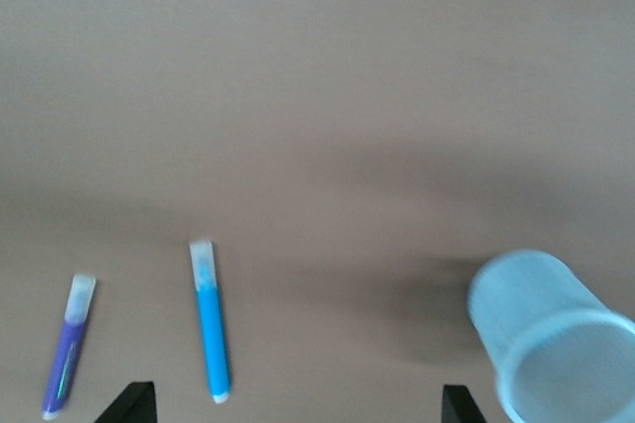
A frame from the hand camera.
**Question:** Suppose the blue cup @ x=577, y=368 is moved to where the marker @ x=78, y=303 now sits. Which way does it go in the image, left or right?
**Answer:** left

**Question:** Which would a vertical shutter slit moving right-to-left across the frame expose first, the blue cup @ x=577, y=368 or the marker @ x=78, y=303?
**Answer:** the blue cup

